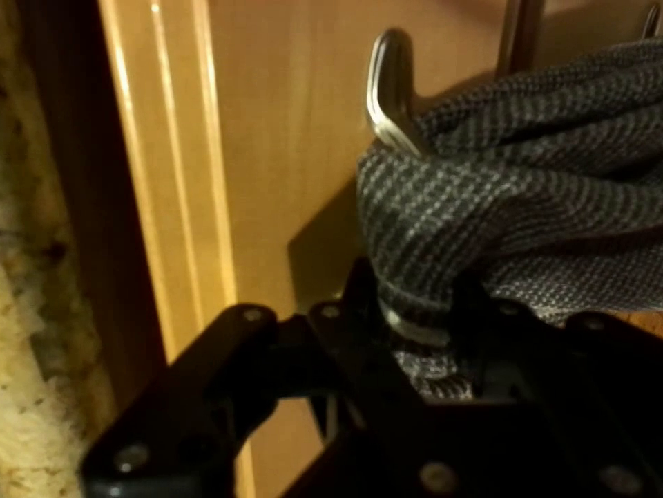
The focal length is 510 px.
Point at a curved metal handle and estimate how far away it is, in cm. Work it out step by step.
Location: (390, 83)
Edges: (381, 34), (403, 151)
Apparent size = √((403 − 381)² + (151 − 34)²) = 119 px
Actual size ≈ 3.1 cm
Depth = focal length × actual size ÷ apparent size = 510 × 3.1 ÷ 119 = 13.3 cm
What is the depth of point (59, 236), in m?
0.117
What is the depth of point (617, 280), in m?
0.166
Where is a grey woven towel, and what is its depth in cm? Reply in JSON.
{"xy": [443, 207], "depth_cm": 13.4}
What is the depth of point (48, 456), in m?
0.132
